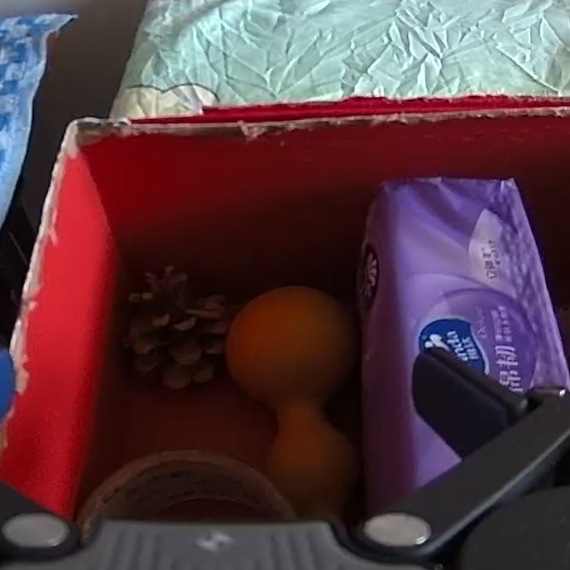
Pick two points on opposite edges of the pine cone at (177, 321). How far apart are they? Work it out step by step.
Real size ~ 5.2 cm
Opposite edges: (171, 388), (182, 272)
Size in the image = sqrt((182 - 171)**2 + (388 - 272)**2) = 117 px
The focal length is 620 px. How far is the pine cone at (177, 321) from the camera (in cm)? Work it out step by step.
Distance = focal length * real size / size in the image = 620 * 5.2 / 117 = 27.6 cm
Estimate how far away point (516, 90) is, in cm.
41.7
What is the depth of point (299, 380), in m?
0.238
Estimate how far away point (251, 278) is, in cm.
28.3
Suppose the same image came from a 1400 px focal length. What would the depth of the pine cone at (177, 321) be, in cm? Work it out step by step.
Distance = focal length * real size / size in the image = 1400 * 5.2 / 117 = 62.2 cm
